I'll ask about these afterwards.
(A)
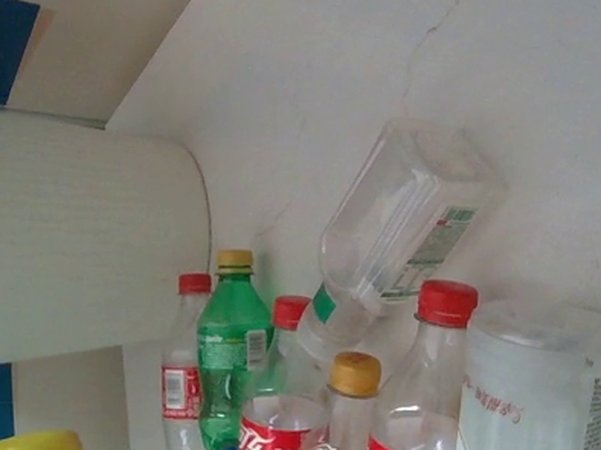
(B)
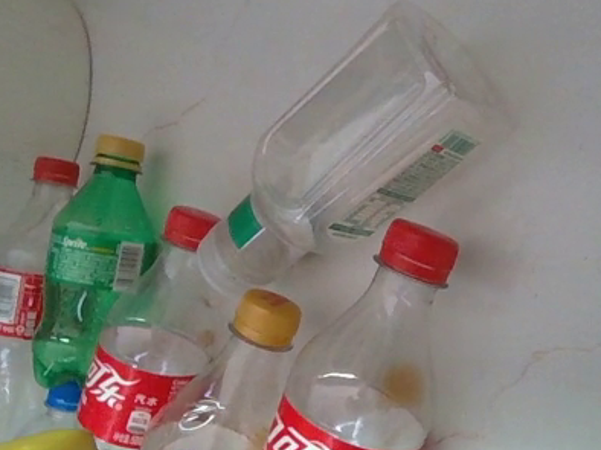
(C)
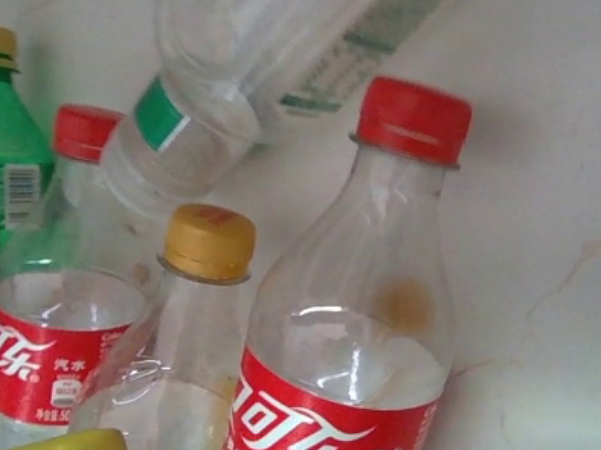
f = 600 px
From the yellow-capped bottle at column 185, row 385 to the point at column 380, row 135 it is 11.4 cm.
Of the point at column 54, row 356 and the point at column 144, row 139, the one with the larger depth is the point at column 54, row 356.
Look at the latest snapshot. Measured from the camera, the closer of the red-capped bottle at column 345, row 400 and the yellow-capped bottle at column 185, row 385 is the red-capped bottle.
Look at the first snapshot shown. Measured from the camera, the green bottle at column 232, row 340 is 47.2 cm away.
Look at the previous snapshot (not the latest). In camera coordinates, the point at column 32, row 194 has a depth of 45.9 cm.
